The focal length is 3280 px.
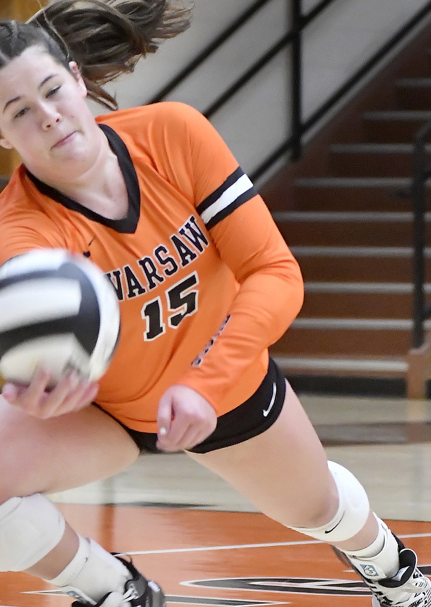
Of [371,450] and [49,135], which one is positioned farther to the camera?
[371,450]

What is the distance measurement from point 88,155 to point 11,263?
51 centimetres

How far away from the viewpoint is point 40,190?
530cm

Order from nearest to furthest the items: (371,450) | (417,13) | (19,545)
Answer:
(19,545) < (371,450) < (417,13)

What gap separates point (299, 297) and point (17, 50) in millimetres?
601

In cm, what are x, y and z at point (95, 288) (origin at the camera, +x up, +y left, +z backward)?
(2, 17, -464)

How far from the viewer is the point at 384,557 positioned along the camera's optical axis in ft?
18.9

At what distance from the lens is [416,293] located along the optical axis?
17.0 meters

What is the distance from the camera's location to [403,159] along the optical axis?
20.7 m

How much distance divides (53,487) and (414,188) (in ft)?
38.4

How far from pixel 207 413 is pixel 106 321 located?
205mm

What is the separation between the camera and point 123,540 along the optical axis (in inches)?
309

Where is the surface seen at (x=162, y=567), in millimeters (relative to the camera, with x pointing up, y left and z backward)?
(-570, 115, -7069)

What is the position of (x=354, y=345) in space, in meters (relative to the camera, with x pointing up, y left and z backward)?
(-0.23, -0.78, -18.40)

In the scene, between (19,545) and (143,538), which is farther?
(143,538)

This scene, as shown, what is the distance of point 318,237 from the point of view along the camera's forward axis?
1978 centimetres

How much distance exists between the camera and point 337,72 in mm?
21412

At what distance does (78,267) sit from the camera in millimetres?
4651

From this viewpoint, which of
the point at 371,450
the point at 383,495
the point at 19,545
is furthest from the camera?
the point at 371,450

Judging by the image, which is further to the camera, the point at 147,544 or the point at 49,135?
the point at 147,544

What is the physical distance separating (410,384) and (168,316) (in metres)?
11.9

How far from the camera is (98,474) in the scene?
209 inches

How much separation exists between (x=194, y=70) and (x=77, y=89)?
1465cm
